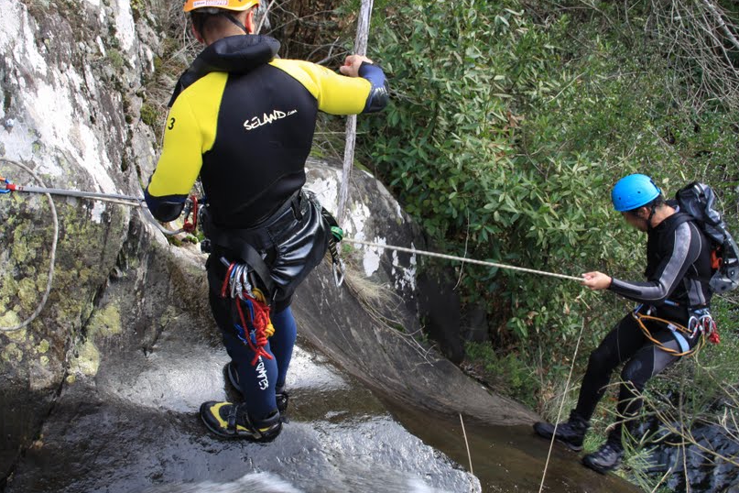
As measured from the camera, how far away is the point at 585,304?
7000 millimetres

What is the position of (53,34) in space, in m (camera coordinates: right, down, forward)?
(-1.77, -1.19, 4.04)

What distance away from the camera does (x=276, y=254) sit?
3053 millimetres

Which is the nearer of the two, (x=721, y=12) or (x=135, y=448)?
(x=135, y=448)

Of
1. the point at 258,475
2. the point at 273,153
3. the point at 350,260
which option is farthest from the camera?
the point at 350,260

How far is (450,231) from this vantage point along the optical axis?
700 centimetres

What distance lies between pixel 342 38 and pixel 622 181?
3.46 metres

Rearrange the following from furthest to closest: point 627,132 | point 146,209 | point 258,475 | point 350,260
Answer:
point 627,132, point 350,260, point 146,209, point 258,475

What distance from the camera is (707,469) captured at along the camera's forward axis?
752 centimetres

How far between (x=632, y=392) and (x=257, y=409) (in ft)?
8.10

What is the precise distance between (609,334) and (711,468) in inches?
152

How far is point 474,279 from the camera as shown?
7.11 metres

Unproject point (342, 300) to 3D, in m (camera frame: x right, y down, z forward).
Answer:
(-0.20, 0.41, 5.51)

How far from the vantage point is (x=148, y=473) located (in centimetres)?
340

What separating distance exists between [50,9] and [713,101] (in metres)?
7.94

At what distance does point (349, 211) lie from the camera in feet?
19.1

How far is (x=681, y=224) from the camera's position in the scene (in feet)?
13.9

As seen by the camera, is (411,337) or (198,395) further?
(411,337)

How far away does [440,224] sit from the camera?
670cm

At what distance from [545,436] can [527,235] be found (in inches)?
74.2

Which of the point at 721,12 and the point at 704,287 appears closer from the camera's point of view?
the point at 704,287

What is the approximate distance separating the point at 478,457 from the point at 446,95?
10.6 feet

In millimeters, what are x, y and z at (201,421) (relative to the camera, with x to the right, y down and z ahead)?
(-841, 876, 3606)
